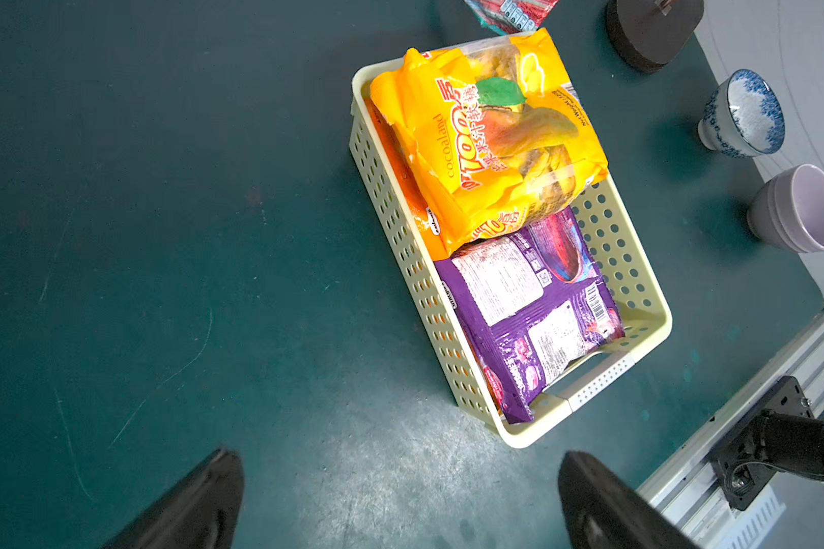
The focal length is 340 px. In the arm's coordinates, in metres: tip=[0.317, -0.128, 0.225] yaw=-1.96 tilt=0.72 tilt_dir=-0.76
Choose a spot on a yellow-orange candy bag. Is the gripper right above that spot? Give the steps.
Yellow-orange candy bag: at (489, 140)
Where the gripper would land: (326, 390)
Error right in the image ~ 0.096 m
Error up in the image ~ 0.167 m
Image right, in the arm's axes = (cos(yaw), sin(yaw)) = (cos(-1.96), sin(-1.96)) = (-0.379, -0.925)
Image up, in the arm's axes = (-sin(yaw), cos(yaw)) = (0.925, -0.379)
Move = error right * image right + error up * image up = 0.096 * (-0.379, -0.925) + 0.167 * (0.925, -0.379) = (0.118, -0.152) m
Target = tip + move = (0.317, -0.128) + (0.118, -0.152) = (0.435, -0.280) m
Length of the move = sqrt(0.118**2 + (-0.152)**2) = 0.192 m
Lined up (within 0.02 m)? 0.192 >= 0.02, so no
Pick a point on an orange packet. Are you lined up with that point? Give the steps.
Orange packet: at (414, 198)
Where the gripper would land: (326, 390)
Error right in the image ~ 0.056 m
Error up in the image ~ 0.141 m
Image right, in the arm's axes = (cos(yaw), sin(yaw)) = (cos(-1.96), sin(-1.96)) = (-0.379, -0.925)
Image up, in the arm's axes = (-sin(yaw), cos(yaw)) = (0.925, -0.379)
Move = error right * image right + error up * image up = 0.056 * (-0.379, -0.925) + 0.141 * (0.925, -0.379) = (0.109, -0.105) m
Target = tip + move = (0.317, -0.128) + (0.109, -0.105) = (0.426, -0.233) m
Length of the move = sqrt(0.109**2 + (-0.105)**2) = 0.151 m
Lined up (within 0.02 m)? 0.151 >= 0.02, so no
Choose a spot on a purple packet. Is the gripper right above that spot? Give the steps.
Purple packet: at (525, 310)
Where the gripper would land: (326, 390)
Error right in the image ~ 0.147 m
Error up in the image ~ 0.059 m
Image right, in the arm's axes = (cos(yaw), sin(yaw)) = (cos(-1.96), sin(-1.96)) = (-0.379, -0.925)
Image up, in the arm's axes = (-sin(yaw), cos(yaw)) = (0.925, -0.379)
Move = error right * image right + error up * image up = 0.147 * (-0.379, -0.925) + 0.059 * (0.925, -0.379) = (-0.001, -0.158) m
Target = tip + move = (0.317, -0.128) + (-0.001, -0.158) = (0.316, -0.286) m
Length of the move = sqrt((-0.001)**2 + (-0.158)**2) = 0.158 m
Lined up (within 0.02 m)? 0.158 >= 0.02, so no
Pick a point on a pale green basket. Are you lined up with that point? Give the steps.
Pale green basket: at (651, 279)
Where the gripper would land: (326, 390)
Error right in the image ~ 0.285 m
Error up in the image ~ 0.090 m
Image right, in the arm's axes = (cos(yaw), sin(yaw)) = (cos(-1.96), sin(-1.96)) = (-0.379, -0.925)
Image up, in the arm's axes = (-sin(yaw), cos(yaw)) = (0.925, -0.379)
Move = error right * image right + error up * image up = 0.285 * (-0.379, -0.925) + 0.090 * (0.925, -0.379) = (-0.025, -0.298) m
Target = tip + move = (0.317, -0.128) + (-0.025, -0.298) = (0.292, -0.426) m
Length of the move = sqrt((-0.025)**2 + (-0.298)**2) = 0.299 m
Lined up (within 0.02 m)? 0.299 >= 0.02, so no
